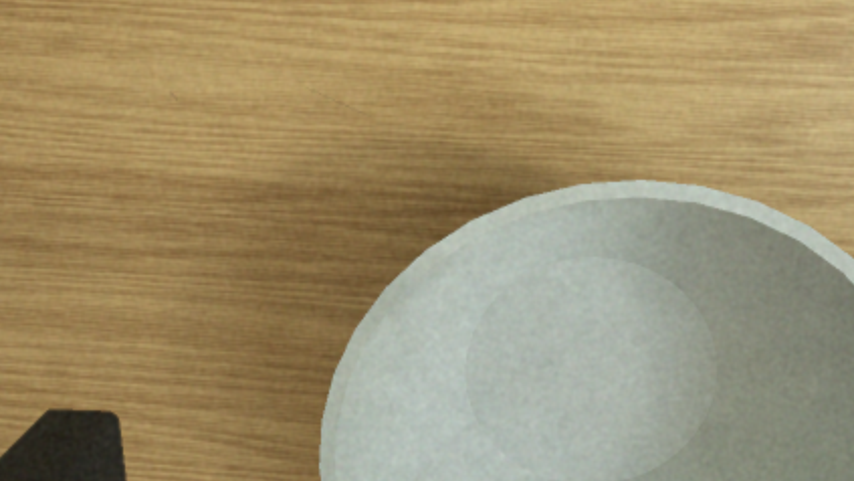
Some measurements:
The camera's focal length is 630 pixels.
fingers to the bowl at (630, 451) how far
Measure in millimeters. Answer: 108
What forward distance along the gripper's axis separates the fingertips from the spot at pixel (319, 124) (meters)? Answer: 0.092
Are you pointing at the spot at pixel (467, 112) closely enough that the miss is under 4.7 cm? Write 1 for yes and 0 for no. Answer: 1
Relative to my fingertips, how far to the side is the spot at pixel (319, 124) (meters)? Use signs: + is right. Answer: -0.047
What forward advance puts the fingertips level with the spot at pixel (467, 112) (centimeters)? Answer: 9.1
